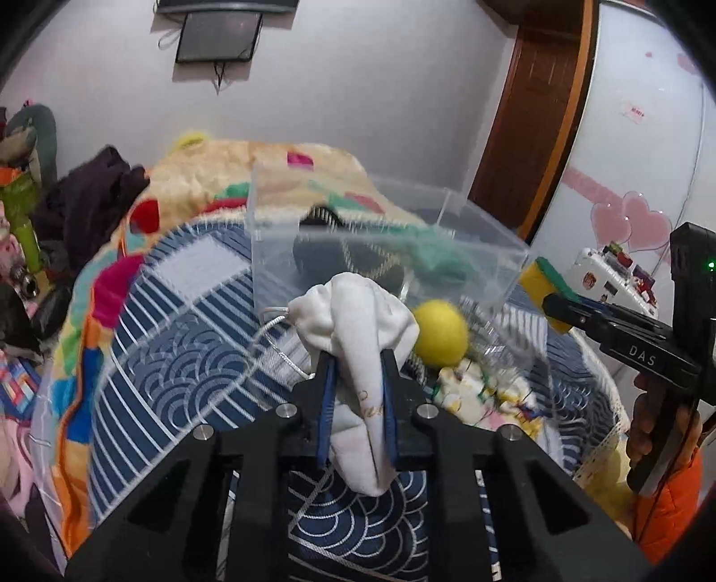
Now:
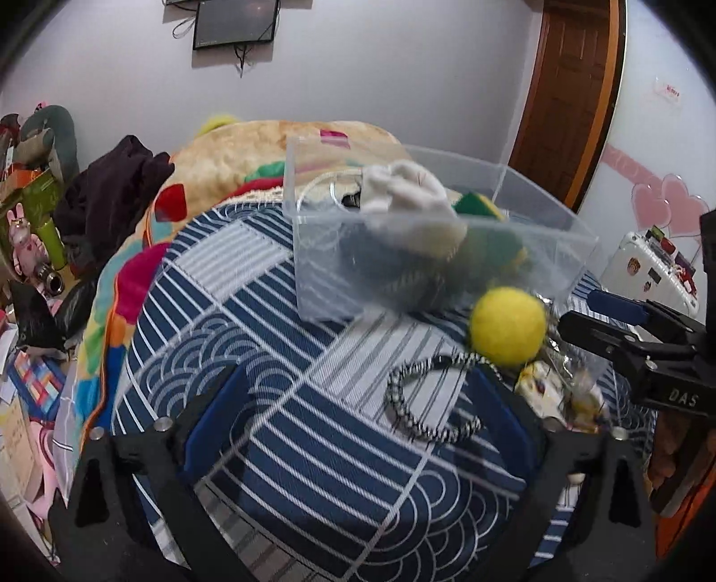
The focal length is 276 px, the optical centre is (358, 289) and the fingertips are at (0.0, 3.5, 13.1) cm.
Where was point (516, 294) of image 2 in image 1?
[439, 303]
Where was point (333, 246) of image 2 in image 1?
[286, 259]
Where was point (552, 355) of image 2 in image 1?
[477, 351]
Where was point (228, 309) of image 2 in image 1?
[198, 308]
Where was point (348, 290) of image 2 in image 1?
[296, 295]
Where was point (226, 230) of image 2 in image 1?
[196, 243]
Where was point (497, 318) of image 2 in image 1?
[422, 323]
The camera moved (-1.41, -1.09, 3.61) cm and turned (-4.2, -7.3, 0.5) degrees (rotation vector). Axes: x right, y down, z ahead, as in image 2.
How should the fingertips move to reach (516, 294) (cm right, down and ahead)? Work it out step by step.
Match in image 1: (439, 303)
Lens distortion: too large to triangulate
Depth: about 14.4 cm
Right of the camera: about 9.3 cm
Down from the camera: about 0.3 cm
From the fingertips = (right, down, depth) - fingertips = (9.3, 0.3, 14.4) - (0.0, 3.5, 13.1) = (9.3, -3.2, 1.3) cm
Between the fingers? no
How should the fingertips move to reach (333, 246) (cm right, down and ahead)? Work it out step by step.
Match in image 1: (286, 259)
Lens distortion: too large to triangulate
Depth: about 12.8 cm
Right of the camera = (x - centre x) * depth / focal length = (333 - 358) * 12.8 / 276 = -1.2 cm
Down from the camera = (y - centre y) * depth / focal length = (246 - 289) * 12.8 / 276 = -2.0 cm
From the fingertips = (right, down, depth) - fingertips = (-1.2, -2.0, 12.8) - (0.0, 3.5, 13.1) = (-1.2, -5.5, -0.3) cm
Between the fingers? no
